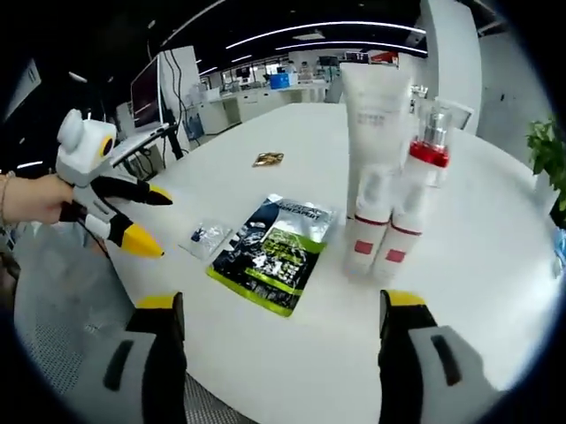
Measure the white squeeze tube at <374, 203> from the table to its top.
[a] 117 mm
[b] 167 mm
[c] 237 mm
[a]
